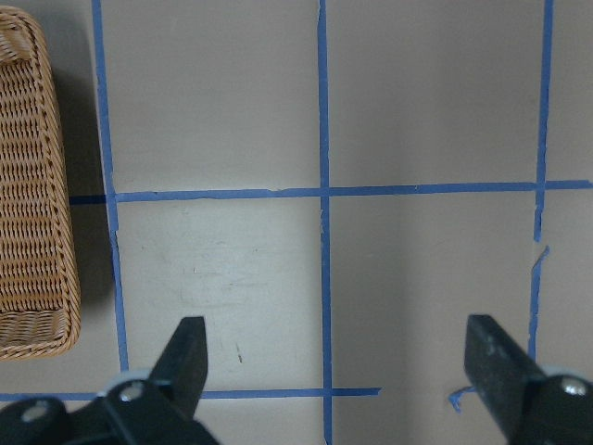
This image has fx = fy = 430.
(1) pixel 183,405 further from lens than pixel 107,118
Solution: nope
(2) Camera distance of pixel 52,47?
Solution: 46.1 cm
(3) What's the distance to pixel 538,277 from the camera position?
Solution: 49.2 cm
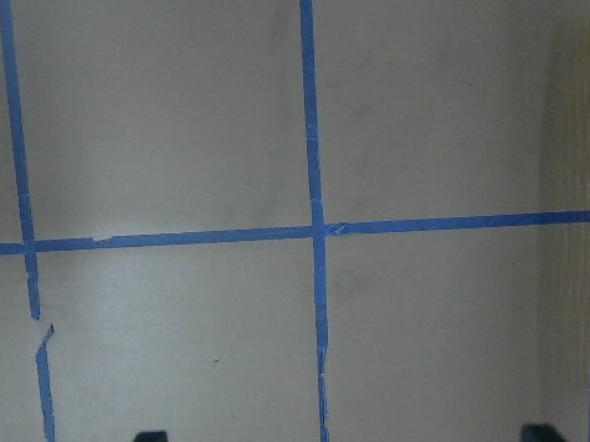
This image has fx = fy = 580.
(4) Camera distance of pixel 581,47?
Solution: 46.6 cm
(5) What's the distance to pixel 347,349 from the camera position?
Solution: 49.5 cm
